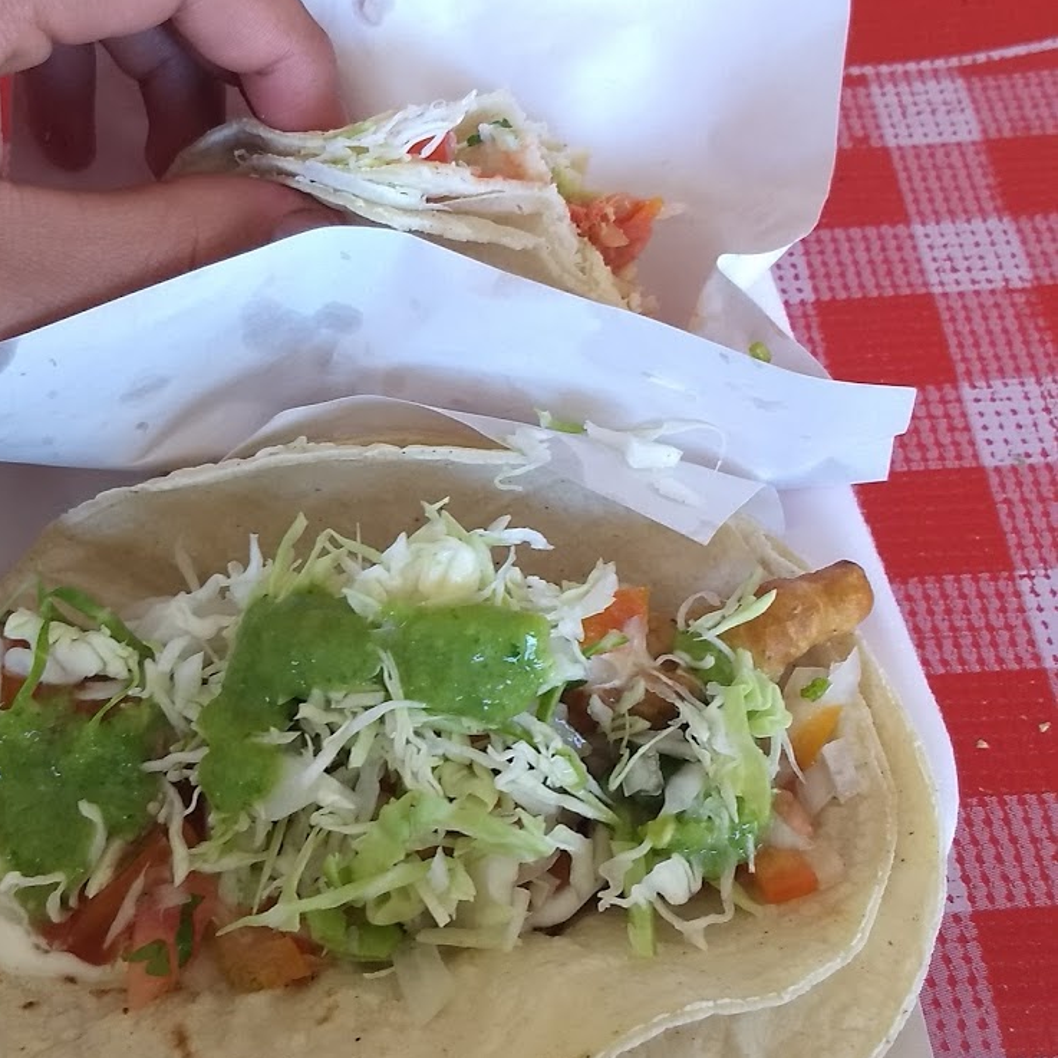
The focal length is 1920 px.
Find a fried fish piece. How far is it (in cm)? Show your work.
Position in the image: (806, 616)
Edges: (732, 648), (866, 577)
Span in the image = √((866 - 732)² + (648 - 577)²) = 152 px
Physical span ≈ 2.2 cm
Distance = focal length · physical span / span in the image = 1920 · 2.2 / 152 = 27.8 cm
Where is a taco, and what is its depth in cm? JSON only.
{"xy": [355, 834], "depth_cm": 27.0}
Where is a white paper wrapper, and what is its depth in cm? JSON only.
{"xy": [473, 326], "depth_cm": 28.4}
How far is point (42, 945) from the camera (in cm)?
26.8
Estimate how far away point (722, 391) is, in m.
0.285
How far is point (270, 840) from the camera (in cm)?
27.4
